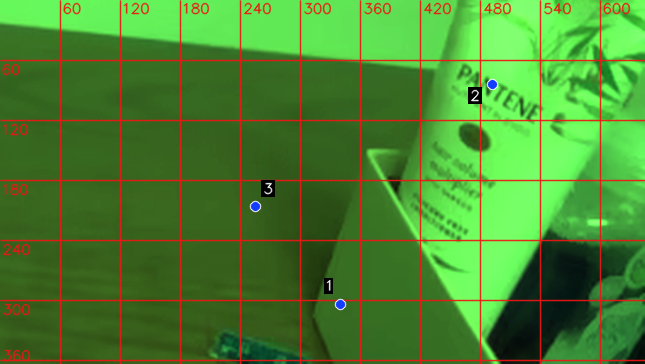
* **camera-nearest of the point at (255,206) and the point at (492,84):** point at (492,84)
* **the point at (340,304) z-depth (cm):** 35
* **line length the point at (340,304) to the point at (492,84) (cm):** 12
